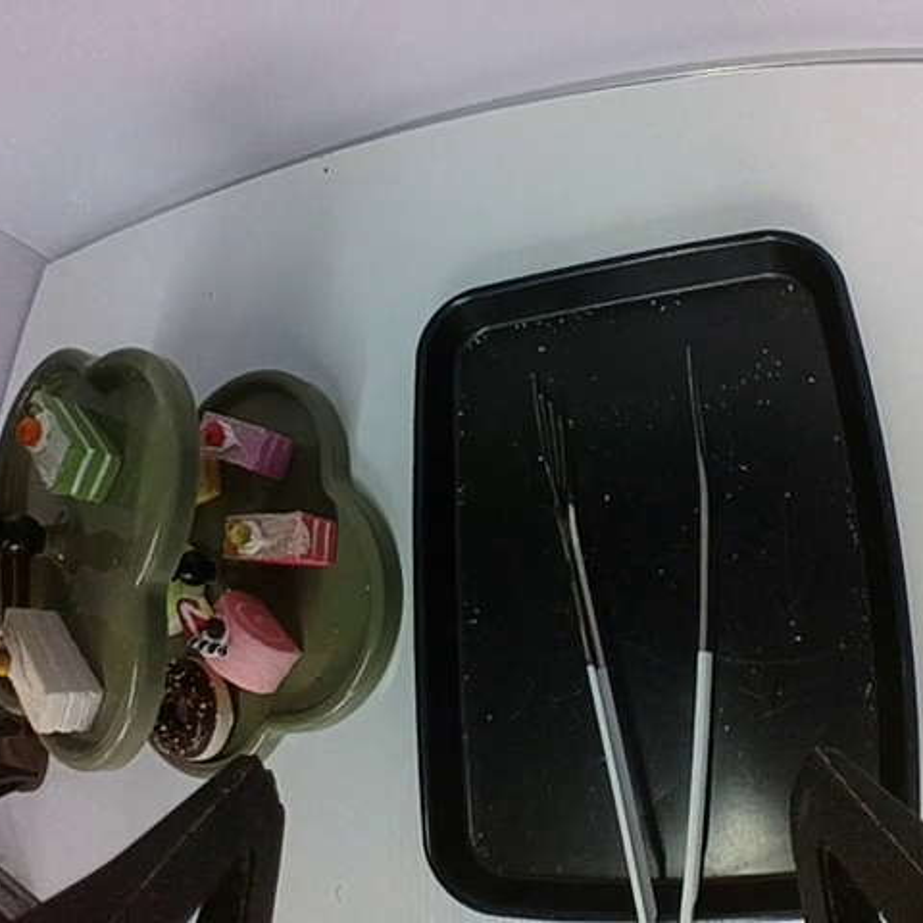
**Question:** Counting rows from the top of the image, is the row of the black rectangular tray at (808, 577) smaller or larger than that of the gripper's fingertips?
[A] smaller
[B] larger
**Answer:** A

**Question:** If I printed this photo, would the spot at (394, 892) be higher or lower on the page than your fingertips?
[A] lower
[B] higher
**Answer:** A

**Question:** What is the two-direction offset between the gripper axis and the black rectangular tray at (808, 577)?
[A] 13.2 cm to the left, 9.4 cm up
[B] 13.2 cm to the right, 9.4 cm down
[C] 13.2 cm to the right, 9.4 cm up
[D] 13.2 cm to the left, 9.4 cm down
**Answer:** B

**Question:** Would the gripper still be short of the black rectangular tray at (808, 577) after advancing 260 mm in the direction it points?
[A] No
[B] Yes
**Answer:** A

